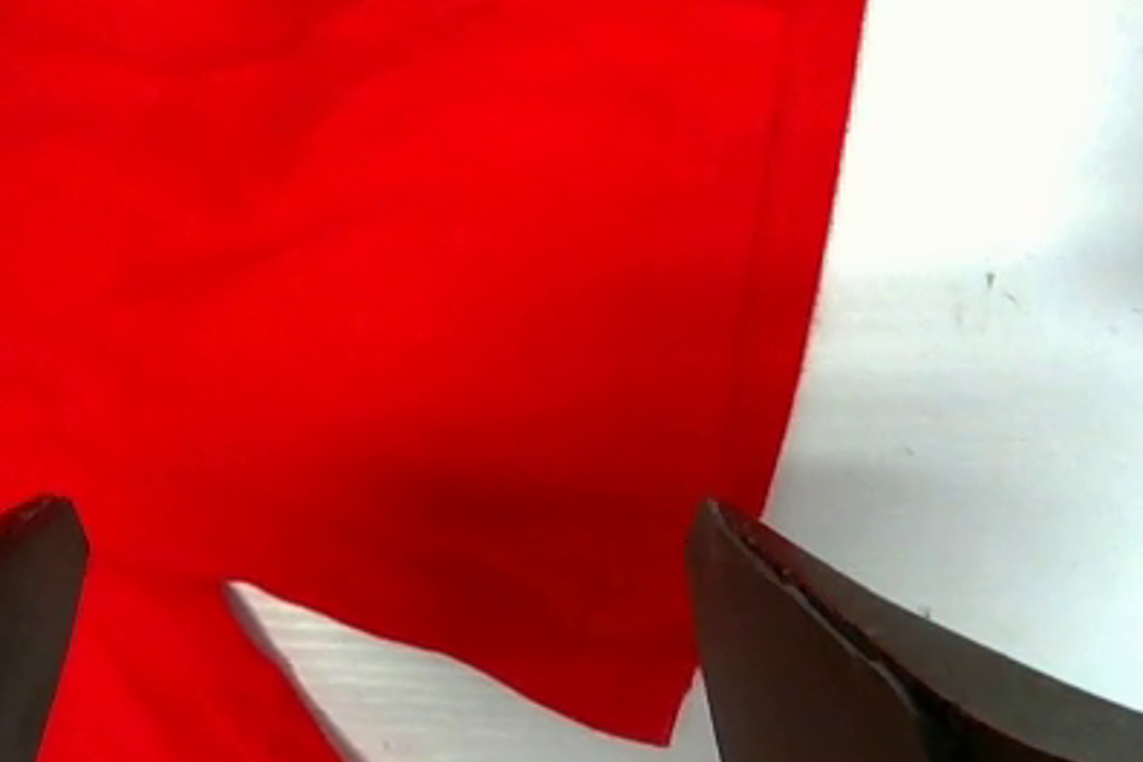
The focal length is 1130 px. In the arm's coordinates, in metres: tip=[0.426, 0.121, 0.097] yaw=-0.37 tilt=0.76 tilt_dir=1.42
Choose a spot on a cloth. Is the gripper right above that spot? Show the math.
Cloth: pixel (252, 125)
Going straight down, the gripper lands at: (482, 427)
Offset right in the image ≈ -0.047 m
Offset up in the image ≈ 0.060 m
Image right, in the arm's axes = (cos(yaw), sin(yaw)) = (cos(-0.37), sin(-0.37)) = (0.932, -0.362)
Image up, in the arm's axes = (-sin(yaw), cos(yaw)) = (0.362, 0.932)
Move = offset right · image right + offset up · image up = -0.047 · (0.932, -0.362) + 0.060 · (0.362, 0.932) = (-0.022, 0.073) m
New position = tip + move = (0.426, 0.121) + (-0.022, 0.073) = (0.404, 0.194) m
Length of the move = √((-0.022)² + 0.073²) = 0.076 m
Lined up (within 0.02 m)? 0.076 ≥ 0.02, so no
